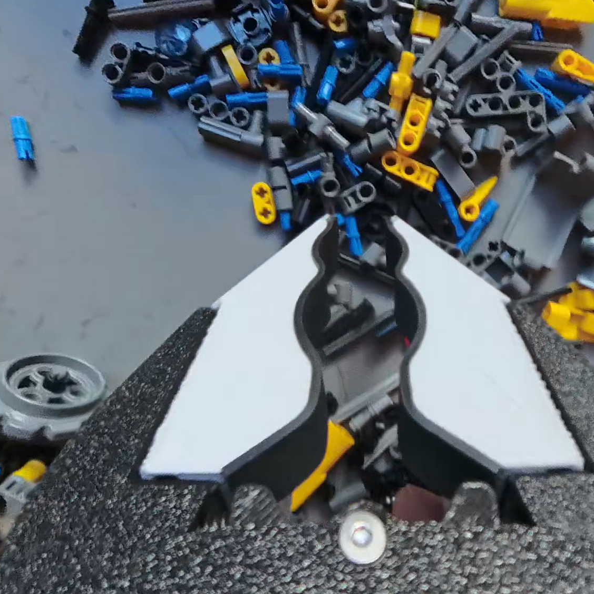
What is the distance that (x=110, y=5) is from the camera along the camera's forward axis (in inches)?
6.39

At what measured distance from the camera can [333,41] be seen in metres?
0.155

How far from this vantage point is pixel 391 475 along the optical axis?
0.178m

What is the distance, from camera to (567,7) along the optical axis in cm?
14.0

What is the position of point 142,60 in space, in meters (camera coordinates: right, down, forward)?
(-0.055, -0.089, 0.163)

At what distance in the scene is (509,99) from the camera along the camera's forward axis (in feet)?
0.493

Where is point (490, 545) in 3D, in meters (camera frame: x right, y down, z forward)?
(0.024, 0.029, 0.050)

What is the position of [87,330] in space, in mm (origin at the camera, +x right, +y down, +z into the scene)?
(-79, 12, 186)

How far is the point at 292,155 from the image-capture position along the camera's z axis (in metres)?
0.163

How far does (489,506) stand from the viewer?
2.24 inches

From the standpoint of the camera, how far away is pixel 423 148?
0.520 feet

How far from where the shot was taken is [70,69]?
17.1cm
